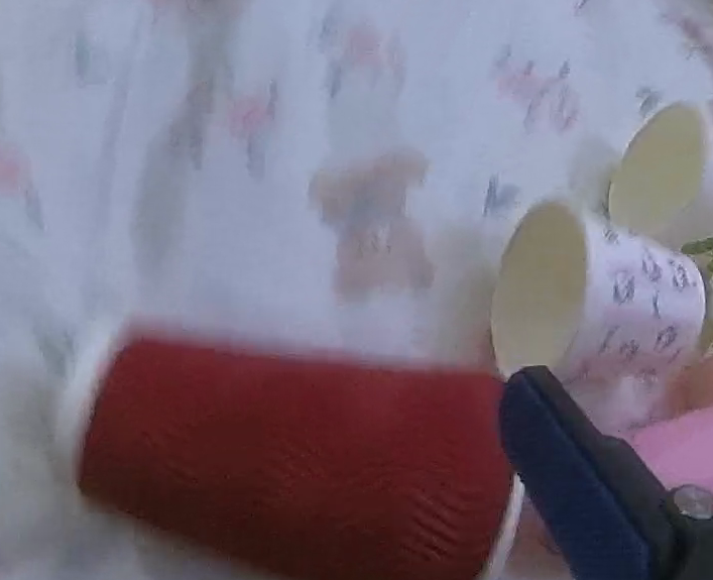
range to point x=649, y=442 ... 8.6 in
closer to viewer point x=334, y=306 vs point x=494, y=545 ... Point x=494, y=545
range to point x=96, y=60 ... 9.3 in
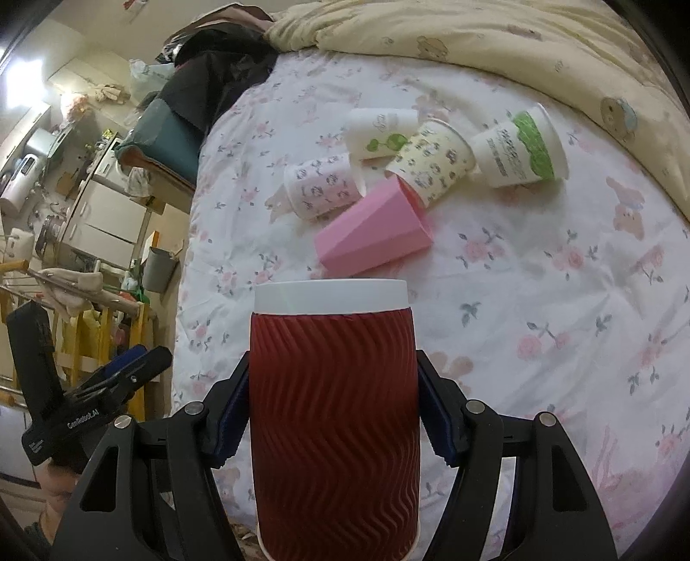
range to point x=552, y=265 ... 6.6 in
closer to viewer point x=448, y=152 vs point x=253, y=395 ... Point x=253, y=395
range to point x=298, y=171 ... 10.2 in
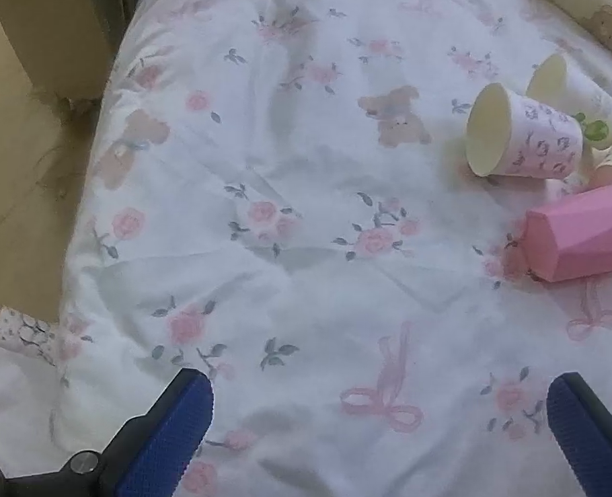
range to point x=50, y=109 ... 34.7 in
closer to viewer point x=274, y=219 vs point x=111, y=278 ... Point x=111, y=278
range to point x=590, y=1 ... 14.0 in
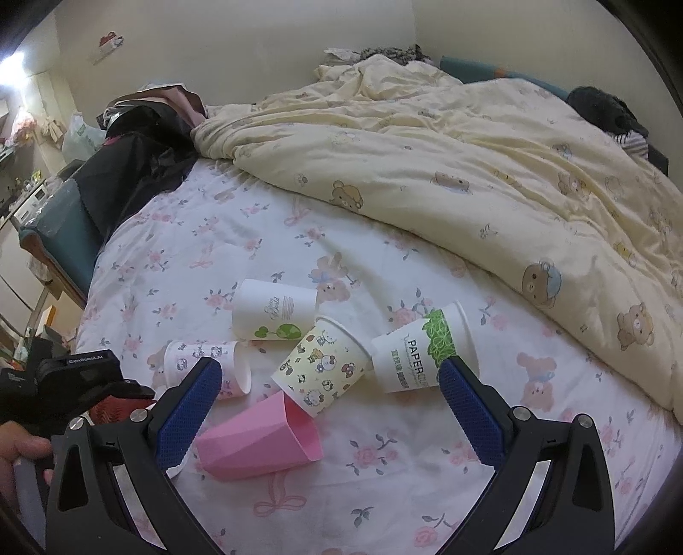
range to point x=442, y=347 ... 7.1 in
closer to viewer point x=266, y=185 vs point x=161, y=92 ... Point x=266, y=185
range to point x=304, y=348 ... 8.3 in
